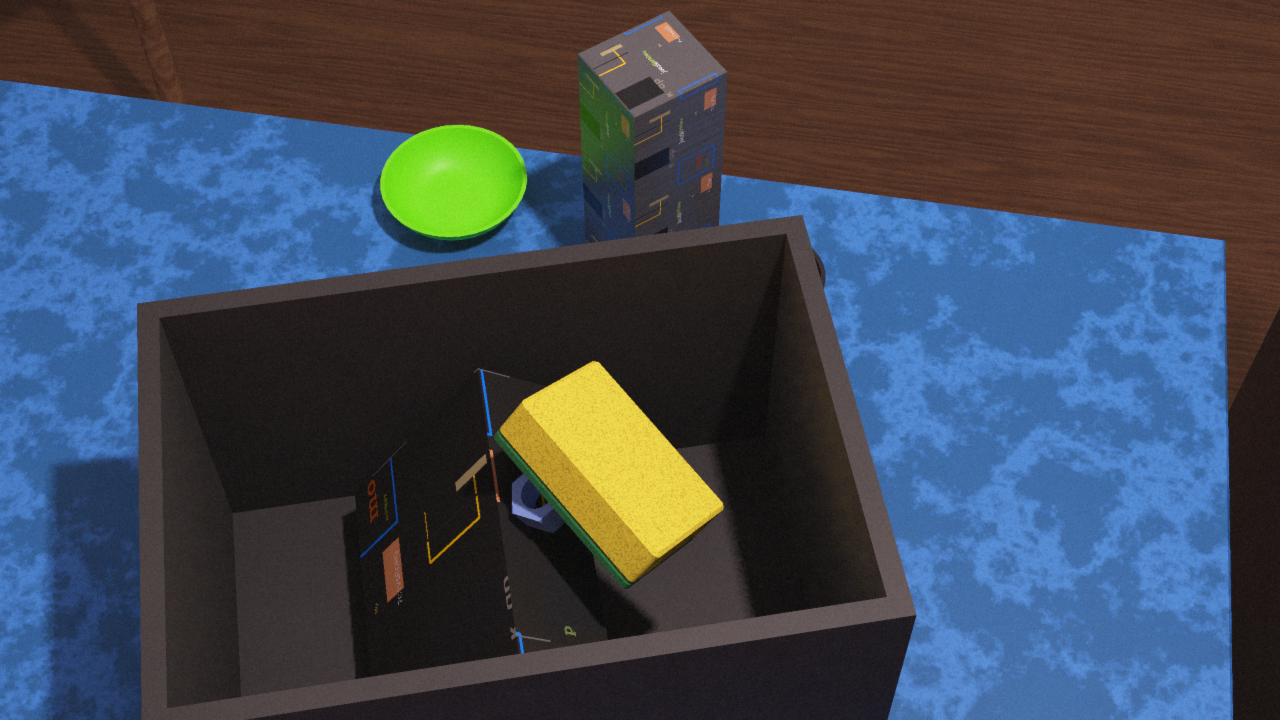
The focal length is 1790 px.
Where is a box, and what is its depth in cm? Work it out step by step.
Location: (651, 132)
Endpoints: (581, 129), (724, 123)
Span in the image = √((724 − 581)² + (129 − 123)²) = 143 px
Physical span ≈ 9.5 cm
Distance from the camera = focal length × physical span ÷ span in the image = 1790 × 9.5 ÷ 143 = 118.9 cm
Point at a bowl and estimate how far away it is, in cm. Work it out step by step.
Location: (453, 182)
Endpoints: (380, 182), (526, 182)
Span in the image = 526 − 380 = 146 px
Physical span ≈ 10.6 cm
Distance from the camera = focal length × physical span ÷ span in the image = 1790 × 10.6 ÷ 146 = 130.0 cm
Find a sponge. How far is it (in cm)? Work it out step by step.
Location: (608, 472)
Endpoints: (539, 391), (676, 550)
Span in the image = √((676 − 539)² + (550 − 391)²) = 210 px
Physical span ≈ 11.2 cm
Distance from the camera = focal length × physical span ÷ span in the image = 1790 × 11.2 ÷ 210 = 95.5 cm
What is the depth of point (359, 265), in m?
1.292
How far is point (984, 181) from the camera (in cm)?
220.6
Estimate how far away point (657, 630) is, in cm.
112.3
